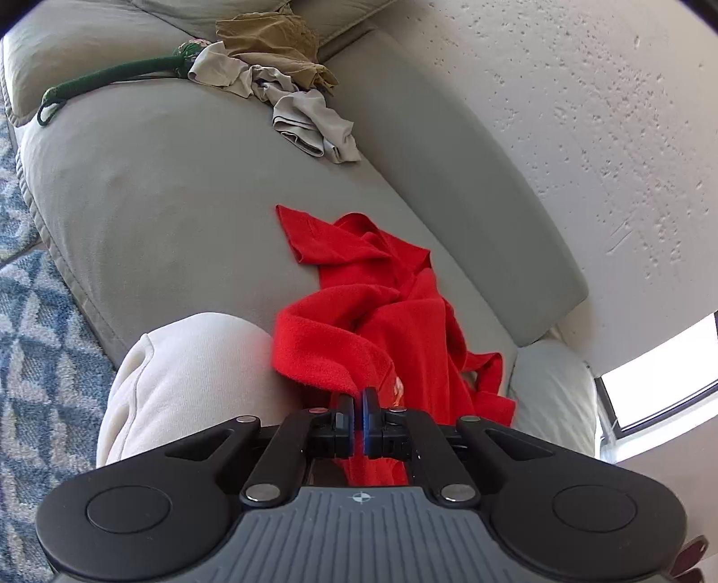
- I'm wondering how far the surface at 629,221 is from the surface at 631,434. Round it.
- Around 37 in.
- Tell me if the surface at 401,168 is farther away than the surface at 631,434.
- No.
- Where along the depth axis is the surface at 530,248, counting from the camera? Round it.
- Around 27 in.
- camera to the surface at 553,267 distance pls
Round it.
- Around 28 in.
